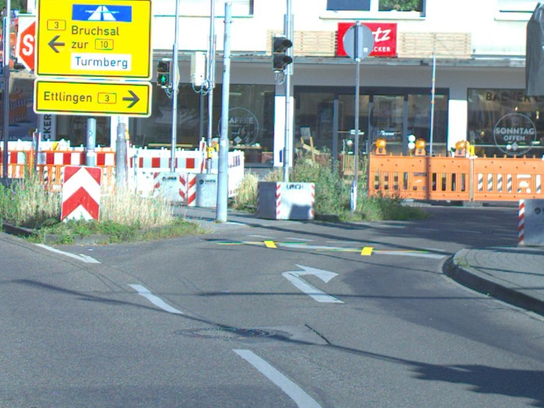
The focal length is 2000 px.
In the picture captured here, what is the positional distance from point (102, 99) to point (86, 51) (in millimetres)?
734

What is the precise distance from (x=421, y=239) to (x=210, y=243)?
3358 mm

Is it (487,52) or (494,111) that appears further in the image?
(494,111)

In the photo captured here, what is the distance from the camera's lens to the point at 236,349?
14.0 m

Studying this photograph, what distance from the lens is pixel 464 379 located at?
12568 mm

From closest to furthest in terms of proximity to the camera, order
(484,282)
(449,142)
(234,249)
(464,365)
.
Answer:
(464,365) < (484,282) < (234,249) < (449,142)

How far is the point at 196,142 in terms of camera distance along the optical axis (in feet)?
164

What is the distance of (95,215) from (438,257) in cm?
477

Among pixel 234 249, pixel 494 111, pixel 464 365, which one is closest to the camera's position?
pixel 464 365

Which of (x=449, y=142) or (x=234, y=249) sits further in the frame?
(x=449, y=142)

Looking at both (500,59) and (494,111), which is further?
(494,111)

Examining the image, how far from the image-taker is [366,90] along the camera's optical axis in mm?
48979

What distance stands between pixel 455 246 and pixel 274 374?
49.6 feet

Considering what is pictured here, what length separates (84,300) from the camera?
18032 millimetres

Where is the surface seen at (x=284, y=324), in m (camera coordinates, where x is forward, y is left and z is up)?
(16.01, -0.10, -0.96)

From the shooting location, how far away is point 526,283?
64.7 ft

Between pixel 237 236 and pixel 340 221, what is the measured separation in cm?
452

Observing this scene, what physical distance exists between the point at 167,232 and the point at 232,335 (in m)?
12.1

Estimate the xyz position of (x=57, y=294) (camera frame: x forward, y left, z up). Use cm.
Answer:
(1865, 201, -84)

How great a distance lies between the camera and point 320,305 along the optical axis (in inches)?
706

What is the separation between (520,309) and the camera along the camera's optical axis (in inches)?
717

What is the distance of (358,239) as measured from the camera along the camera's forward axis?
1110 inches

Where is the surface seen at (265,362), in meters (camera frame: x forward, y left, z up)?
(13.25, 0.04, -1.04)
